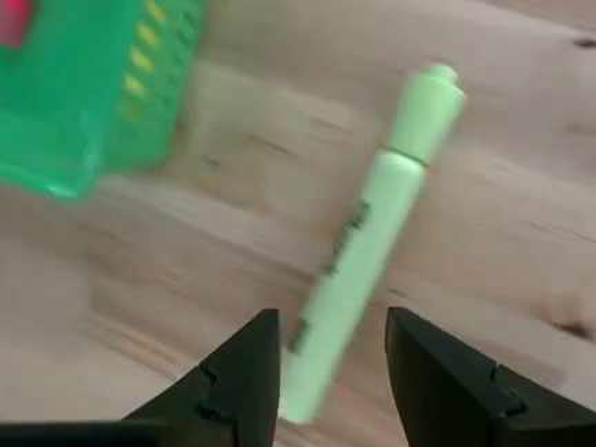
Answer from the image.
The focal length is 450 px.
the pale yellow-green marker at (x=363, y=242) side-to-side offset from the gripper axis:
Right: 0.4in.
the pale yellow-green marker at (x=363, y=242) depth from viewpoint:
5.5in.
the pale yellow-green marker at (x=363, y=242) vertical alignment error from the gripper axis, hand camera:
Up: 0.3in.
